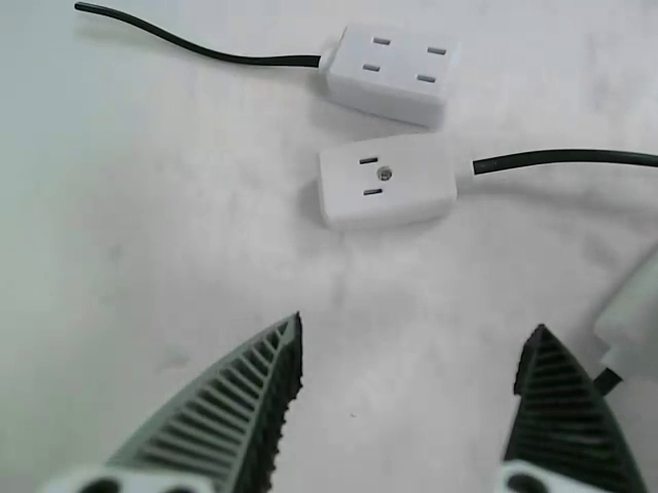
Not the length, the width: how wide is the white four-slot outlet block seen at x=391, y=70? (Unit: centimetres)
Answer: 3.1 cm
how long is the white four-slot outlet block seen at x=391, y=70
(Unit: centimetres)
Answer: 4.9 cm
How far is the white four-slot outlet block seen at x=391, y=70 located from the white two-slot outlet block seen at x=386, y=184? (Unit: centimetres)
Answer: 4.1 cm
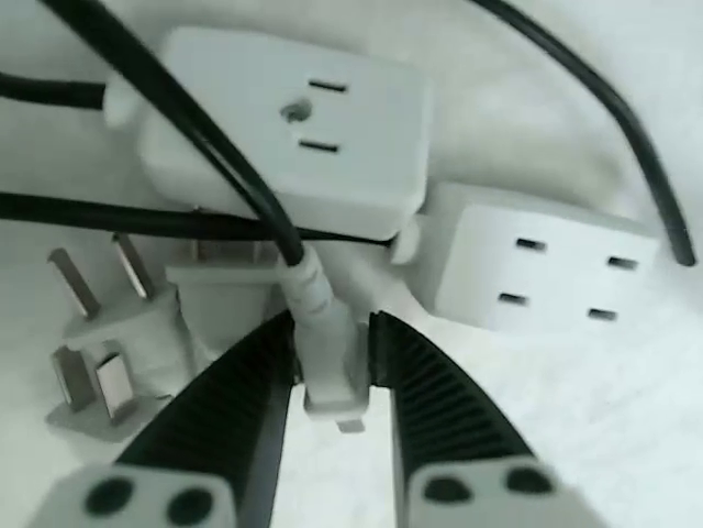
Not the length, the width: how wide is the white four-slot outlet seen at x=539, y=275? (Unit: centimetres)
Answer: 2.9 cm
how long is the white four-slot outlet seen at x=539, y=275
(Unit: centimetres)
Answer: 4.7 cm
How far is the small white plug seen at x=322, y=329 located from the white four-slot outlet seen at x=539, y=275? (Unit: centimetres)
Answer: 4.8 cm
